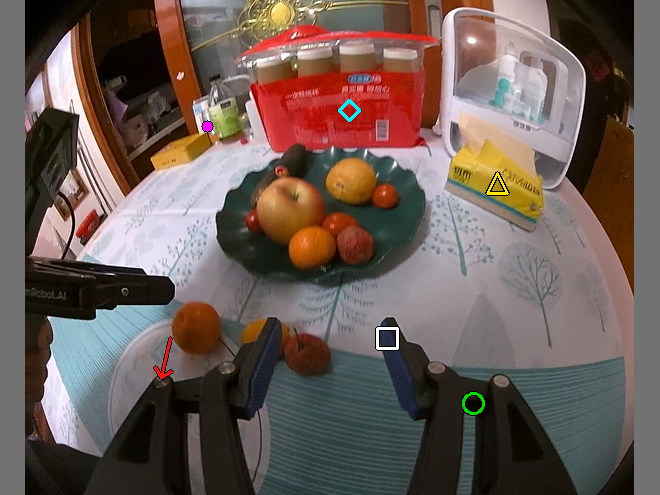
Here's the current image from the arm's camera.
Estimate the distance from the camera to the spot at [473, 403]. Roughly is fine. 6 cm
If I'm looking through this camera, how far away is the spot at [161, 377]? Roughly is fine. 6 cm
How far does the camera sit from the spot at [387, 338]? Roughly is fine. 11 cm
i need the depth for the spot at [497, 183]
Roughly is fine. 21 cm
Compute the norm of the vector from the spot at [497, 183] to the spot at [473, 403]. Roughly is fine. 26 cm
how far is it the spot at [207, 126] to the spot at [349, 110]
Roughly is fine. 43 cm
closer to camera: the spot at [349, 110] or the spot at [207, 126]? The spot at [349, 110]
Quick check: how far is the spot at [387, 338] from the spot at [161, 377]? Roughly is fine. 10 cm
